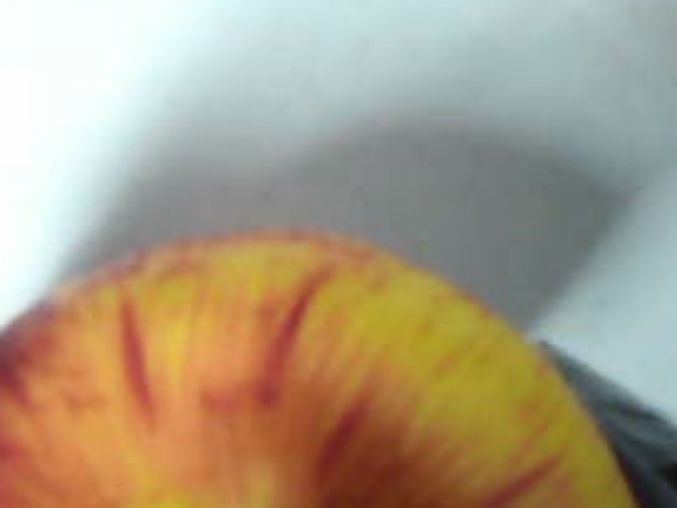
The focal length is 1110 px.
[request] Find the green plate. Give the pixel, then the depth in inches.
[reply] not in this picture
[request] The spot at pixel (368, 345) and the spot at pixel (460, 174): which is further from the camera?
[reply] the spot at pixel (460, 174)
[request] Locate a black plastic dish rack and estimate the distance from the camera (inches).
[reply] not in the image
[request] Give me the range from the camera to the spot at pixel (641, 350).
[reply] 5.8 inches
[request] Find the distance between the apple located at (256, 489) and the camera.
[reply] 3.3 inches
